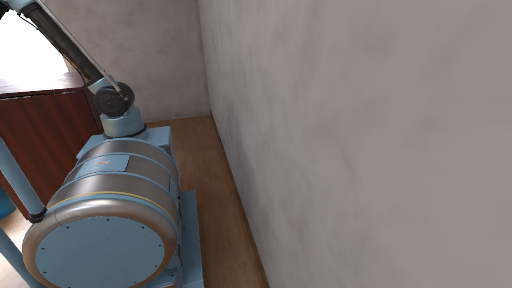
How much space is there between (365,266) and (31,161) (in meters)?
1.75

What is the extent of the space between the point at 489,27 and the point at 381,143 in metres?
0.14

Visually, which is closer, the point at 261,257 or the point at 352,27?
the point at 352,27

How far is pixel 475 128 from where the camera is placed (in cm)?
17.7

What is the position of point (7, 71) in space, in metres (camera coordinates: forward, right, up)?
(2.289, -2.474, 0.722)

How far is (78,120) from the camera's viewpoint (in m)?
1.31

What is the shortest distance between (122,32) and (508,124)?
2.89 meters

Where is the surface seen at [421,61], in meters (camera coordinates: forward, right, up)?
(0.210, 0.151, 0.075)

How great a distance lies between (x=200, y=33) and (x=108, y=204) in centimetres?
234.5

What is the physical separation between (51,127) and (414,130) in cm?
167.3

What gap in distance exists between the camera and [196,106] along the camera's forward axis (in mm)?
2915

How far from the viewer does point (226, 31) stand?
1108 millimetres

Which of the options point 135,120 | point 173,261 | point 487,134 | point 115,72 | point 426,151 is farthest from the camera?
point 115,72

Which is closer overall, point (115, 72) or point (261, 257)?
point (261, 257)

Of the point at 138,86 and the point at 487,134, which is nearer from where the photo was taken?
the point at 487,134

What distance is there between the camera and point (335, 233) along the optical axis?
1.327 ft

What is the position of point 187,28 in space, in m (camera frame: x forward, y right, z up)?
(2.484, -0.740, 1.248)

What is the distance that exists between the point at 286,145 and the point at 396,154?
0.33 meters

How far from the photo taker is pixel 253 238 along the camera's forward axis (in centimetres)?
125.0

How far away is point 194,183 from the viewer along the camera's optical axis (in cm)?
180.3

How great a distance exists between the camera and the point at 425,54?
0.20m

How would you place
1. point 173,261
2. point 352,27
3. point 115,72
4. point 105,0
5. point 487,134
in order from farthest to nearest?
point 115,72 > point 105,0 > point 173,261 > point 352,27 > point 487,134

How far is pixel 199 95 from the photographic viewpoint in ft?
9.38
